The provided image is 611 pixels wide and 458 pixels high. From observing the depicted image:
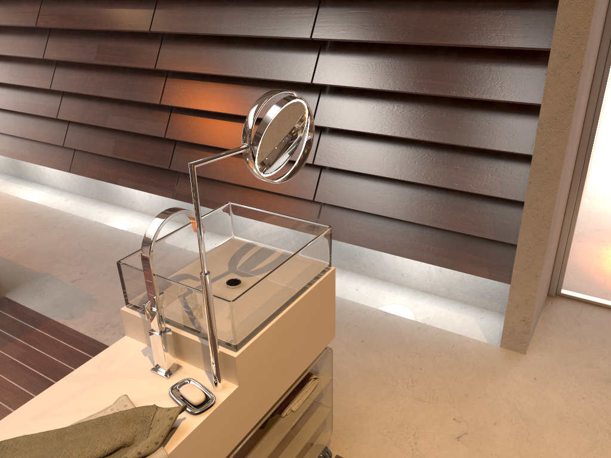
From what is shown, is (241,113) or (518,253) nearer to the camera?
(518,253)

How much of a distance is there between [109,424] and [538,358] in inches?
67.6

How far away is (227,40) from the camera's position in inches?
103

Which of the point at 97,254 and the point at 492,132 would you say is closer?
the point at 492,132

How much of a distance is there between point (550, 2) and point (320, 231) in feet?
4.01

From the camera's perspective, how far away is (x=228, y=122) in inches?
110

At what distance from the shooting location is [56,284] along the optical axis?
2694 mm

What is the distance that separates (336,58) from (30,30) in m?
2.26

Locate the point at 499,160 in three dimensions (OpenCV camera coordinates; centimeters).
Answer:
(78, -27, 212)

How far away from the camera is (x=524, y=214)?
1.91 meters

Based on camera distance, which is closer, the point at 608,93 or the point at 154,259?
the point at 154,259

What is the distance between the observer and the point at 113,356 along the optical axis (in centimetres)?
122

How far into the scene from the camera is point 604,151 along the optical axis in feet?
7.12

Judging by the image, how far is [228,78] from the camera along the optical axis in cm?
271

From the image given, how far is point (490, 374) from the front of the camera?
6.64 ft

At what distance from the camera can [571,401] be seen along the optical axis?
6.19 ft

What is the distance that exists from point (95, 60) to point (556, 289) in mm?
2768

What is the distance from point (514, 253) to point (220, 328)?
1.55 meters

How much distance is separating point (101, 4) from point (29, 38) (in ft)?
2.52

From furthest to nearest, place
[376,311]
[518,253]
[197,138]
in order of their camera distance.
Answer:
1. [197,138]
2. [376,311]
3. [518,253]

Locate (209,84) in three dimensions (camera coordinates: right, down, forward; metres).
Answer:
(-0.50, -0.75, 2.77)

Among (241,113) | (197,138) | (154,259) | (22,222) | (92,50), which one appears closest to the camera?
(154,259)

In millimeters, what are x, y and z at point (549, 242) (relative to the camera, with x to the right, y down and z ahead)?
(900, 50, 1954)
